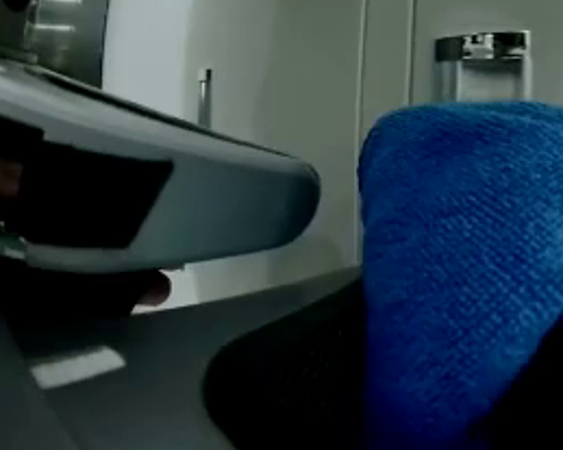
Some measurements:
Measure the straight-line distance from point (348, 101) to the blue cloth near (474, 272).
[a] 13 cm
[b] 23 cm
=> a
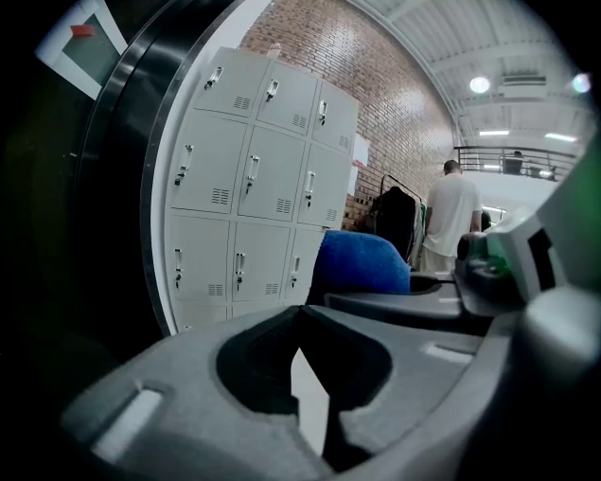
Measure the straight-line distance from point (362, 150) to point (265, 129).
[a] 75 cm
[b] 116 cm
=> b
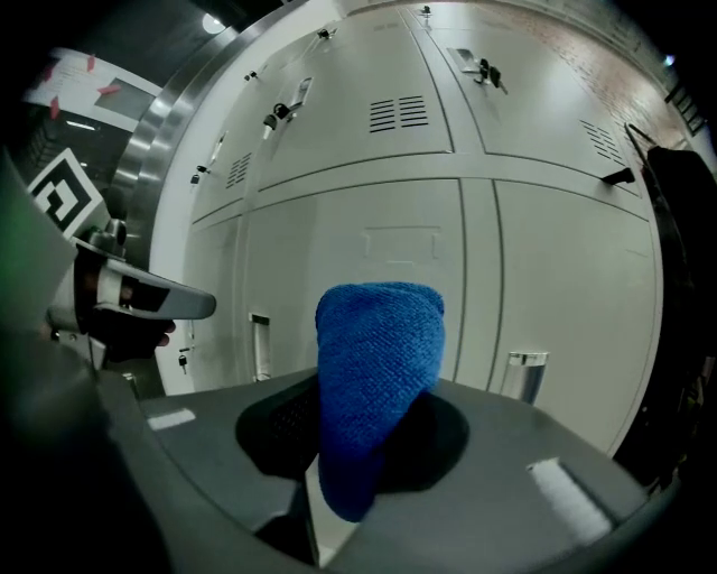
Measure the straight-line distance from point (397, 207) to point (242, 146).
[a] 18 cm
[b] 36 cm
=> b
